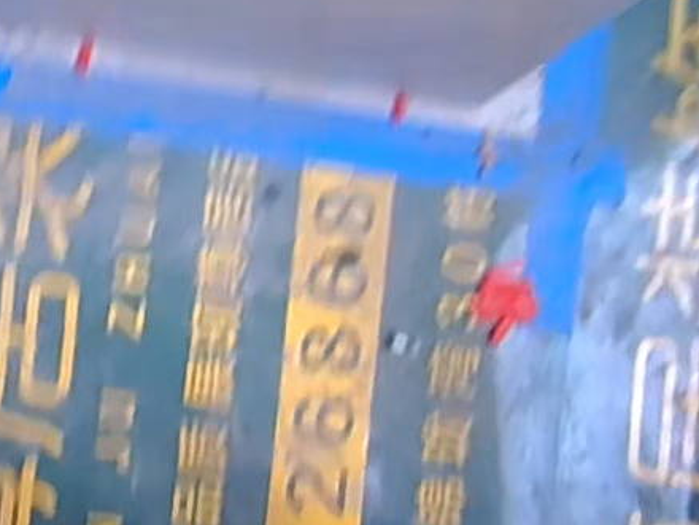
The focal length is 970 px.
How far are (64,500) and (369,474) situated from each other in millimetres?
210

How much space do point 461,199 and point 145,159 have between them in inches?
8.77

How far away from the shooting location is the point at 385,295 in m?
0.686

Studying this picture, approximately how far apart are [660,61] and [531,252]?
0.178 m

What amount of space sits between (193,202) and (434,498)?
0.268 meters

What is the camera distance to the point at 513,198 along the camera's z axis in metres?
0.698

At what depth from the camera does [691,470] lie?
2.384 feet

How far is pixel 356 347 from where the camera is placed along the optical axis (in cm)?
68.3

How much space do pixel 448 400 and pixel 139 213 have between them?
0.252 meters

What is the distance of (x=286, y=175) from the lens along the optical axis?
67.6cm

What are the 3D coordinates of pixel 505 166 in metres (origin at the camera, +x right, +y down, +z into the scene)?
(0.112, -0.069, 0.699)

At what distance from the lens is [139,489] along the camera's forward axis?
2.146 feet

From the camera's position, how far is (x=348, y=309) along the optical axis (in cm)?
68.3

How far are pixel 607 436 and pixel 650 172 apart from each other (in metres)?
0.195

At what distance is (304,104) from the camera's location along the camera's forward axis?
68.4cm

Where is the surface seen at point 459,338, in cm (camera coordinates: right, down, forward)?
(7.7, 5.3, 68.6)

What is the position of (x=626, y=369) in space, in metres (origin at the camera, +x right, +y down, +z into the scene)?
(0.202, 0.078, 0.712)

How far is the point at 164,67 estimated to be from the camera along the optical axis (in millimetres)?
676
